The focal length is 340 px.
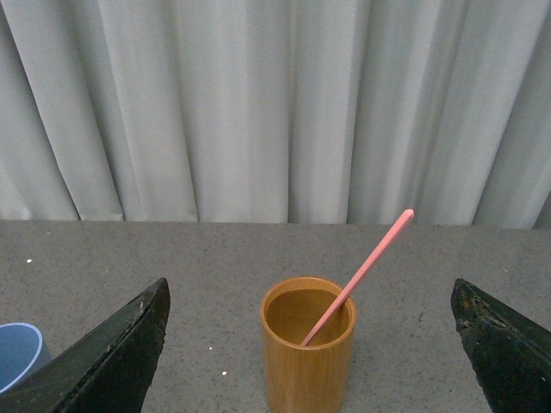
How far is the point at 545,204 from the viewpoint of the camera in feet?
2.130

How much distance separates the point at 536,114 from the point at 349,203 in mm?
343

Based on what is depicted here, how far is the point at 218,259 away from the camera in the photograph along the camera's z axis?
0.549m

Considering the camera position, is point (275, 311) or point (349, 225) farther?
point (349, 225)

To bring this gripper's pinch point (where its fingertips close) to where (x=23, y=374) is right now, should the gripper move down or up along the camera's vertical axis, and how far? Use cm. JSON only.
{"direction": "down", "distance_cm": 9.9}

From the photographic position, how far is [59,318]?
44.8 centimetres

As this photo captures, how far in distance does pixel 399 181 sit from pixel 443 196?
0.108 metres

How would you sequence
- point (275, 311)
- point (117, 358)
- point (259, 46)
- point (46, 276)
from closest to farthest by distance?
1. point (117, 358)
2. point (275, 311)
3. point (259, 46)
4. point (46, 276)

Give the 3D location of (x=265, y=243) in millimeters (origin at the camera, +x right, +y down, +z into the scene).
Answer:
(-17, 57, 585)

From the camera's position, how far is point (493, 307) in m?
0.084

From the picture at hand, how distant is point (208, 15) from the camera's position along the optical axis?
487 millimetres

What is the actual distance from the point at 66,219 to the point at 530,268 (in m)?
0.808

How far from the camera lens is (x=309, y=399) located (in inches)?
11.76

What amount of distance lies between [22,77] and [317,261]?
0.530m

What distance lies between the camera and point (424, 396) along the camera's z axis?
0.356 metres

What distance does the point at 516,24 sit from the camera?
485 mm

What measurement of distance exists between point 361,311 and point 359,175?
0.271m

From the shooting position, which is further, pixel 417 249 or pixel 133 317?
pixel 417 249

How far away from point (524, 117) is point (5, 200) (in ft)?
3.103

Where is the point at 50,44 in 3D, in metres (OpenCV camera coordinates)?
(-0.317, -0.234, 0.477)

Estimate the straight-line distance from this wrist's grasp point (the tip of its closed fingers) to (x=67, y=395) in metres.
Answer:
0.061

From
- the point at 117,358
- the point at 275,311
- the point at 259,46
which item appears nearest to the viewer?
the point at 117,358

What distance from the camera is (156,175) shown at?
1.927ft

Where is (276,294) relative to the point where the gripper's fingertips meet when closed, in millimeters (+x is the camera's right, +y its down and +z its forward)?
(-7, 55, 216)

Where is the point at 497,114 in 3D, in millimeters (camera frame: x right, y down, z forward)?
(358, -156, 548)

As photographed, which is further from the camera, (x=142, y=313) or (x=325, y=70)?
(x=325, y=70)

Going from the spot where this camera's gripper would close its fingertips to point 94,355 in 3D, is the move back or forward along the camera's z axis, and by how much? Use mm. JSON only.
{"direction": "back", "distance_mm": 32}
